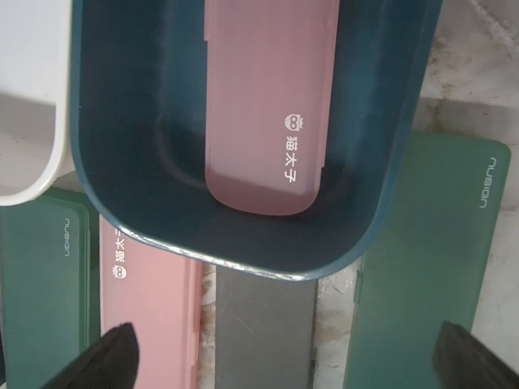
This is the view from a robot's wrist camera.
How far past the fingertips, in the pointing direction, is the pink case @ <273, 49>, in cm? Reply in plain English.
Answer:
Moving straight along its axis, the tool tip reaches the level of the pink case @ <273, 49> after 12.5 centimetres.
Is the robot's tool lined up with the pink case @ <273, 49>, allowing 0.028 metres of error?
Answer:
No.
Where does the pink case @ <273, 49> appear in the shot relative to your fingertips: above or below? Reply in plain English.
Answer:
In the shot, the pink case @ <273, 49> is above the fingertips.
